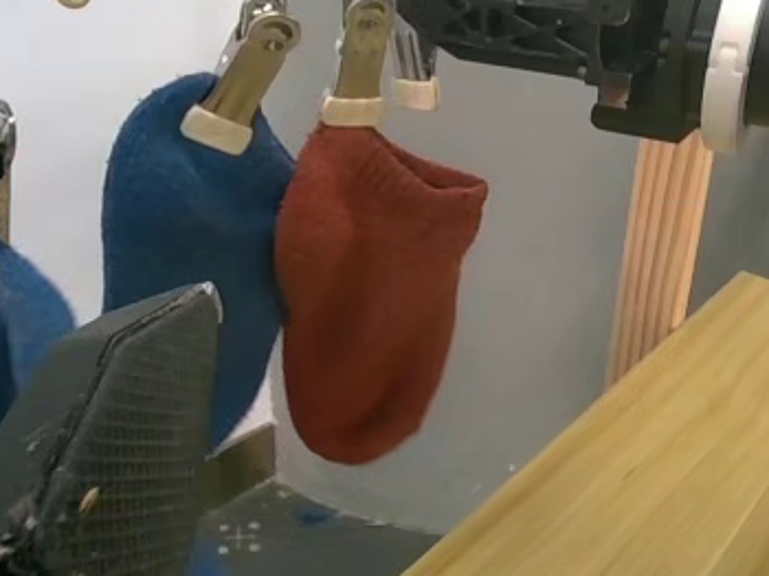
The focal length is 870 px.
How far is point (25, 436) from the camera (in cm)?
7.0
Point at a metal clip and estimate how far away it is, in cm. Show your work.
Location: (266, 31)
Endpoints: (219, 61), (269, 86)
Size in the image = √((269 − 219)² + (86 − 61)²) = 56 px
True size ≈ 1.5 cm
Distance = focal length × true size ÷ size in the image = 870 × 1.5 ÷ 56 = 23.3 cm
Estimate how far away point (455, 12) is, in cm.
25.7
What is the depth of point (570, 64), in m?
0.247
